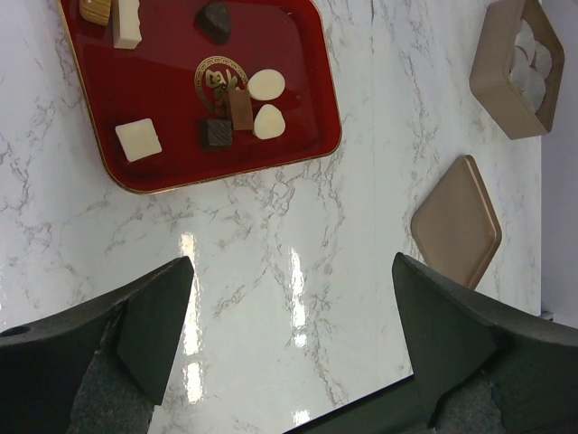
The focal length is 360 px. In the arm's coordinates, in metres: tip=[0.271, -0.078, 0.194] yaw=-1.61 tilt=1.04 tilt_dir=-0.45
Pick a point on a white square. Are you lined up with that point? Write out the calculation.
White square: pixel (137, 136)
Where the gripper would land if lowered vertically: (172, 246)
Error right in the picture ≈ -0.033 m
Error up in the picture ≈ 0.086 m
Picture right, in the arm's axes = (cos(yaw), sin(yaw)) = (cos(-1.61), sin(-1.61)) = (-0.039, -0.999)
Picture up, in the arm's axes = (-sin(yaw), cos(yaw)) = (0.999, -0.039)
Move = error right × picture right + error up × picture up = -0.033 × (-0.039, -0.999) + 0.086 × (0.999, -0.039) = (0.087, 0.030) m
New position = tip + move = (0.271, -0.078) + (0.087, 0.030) = (0.358, -0.048) m
Distance to move = √(0.087² + 0.030²) = 0.092 m
Lined up (within 0.02 m)? 0.092 ≥ 0.02, so no
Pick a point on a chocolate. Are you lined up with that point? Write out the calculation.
Chocolate: pixel (215, 131)
Where the gripper would land if lowered vertically: (172, 246)
Error right in the picture ≈ 0.030 m
Error up in the picture ≈ 0.099 m
Picture right, in the arm's axes = (cos(yaw), sin(yaw)) = (cos(-1.61), sin(-1.61)) = (-0.039, -0.999)
Picture up, in the arm's axes = (-sin(yaw), cos(yaw)) = (0.999, -0.039)
Move = error right × picture right + error up × picture up = 0.030 × (-0.039, -0.999) + 0.099 × (0.999, -0.039) = (0.098, -0.034) m
New position = tip + move = (0.271, -0.078) + (0.098, -0.034) = (0.369, -0.112) m
Distance to move = √(0.098² + (-0.034)²) = 0.104 m
Lined up (within 0.02 m)? 0.104 ≥ 0.02, so no
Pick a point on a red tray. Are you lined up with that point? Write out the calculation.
Red tray: pixel (157, 80)
Where the gripper would land if lowered vertically: (172, 246)
Error right in the picture ≈ -0.015 m
Error up in the picture ≈ 0.139 m
Picture right, in the arm's axes = (cos(yaw), sin(yaw)) = (cos(-1.61), sin(-1.61)) = (-0.039, -0.999)
Picture up, in the arm's axes = (-sin(yaw), cos(yaw)) = (0.999, -0.039)
Move = error right × picture right + error up × picture up = -0.015 × (-0.039, -0.999) + 0.139 × (0.999, -0.039) = (0.139, 0.010) m
New position = tip + move = (0.271, -0.078) + (0.139, 0.010) = (0.410, -0.068) m
Distance to move = √(0.139² + 0.010²) = 0.139 m
Lined up (within 0.02 m)? 0.139 ≥ 0.02, so no
